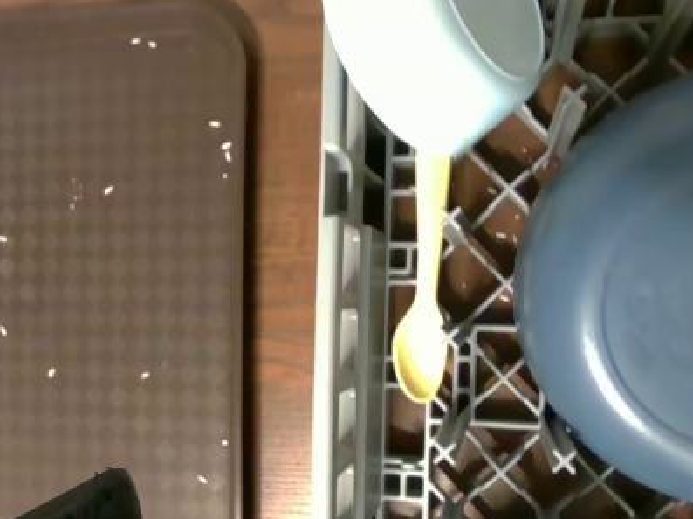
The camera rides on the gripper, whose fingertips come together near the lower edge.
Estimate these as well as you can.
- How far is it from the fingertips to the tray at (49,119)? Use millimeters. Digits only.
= 418
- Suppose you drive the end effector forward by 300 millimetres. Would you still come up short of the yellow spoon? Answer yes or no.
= No.
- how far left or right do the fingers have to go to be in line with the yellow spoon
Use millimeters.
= 7 to the right
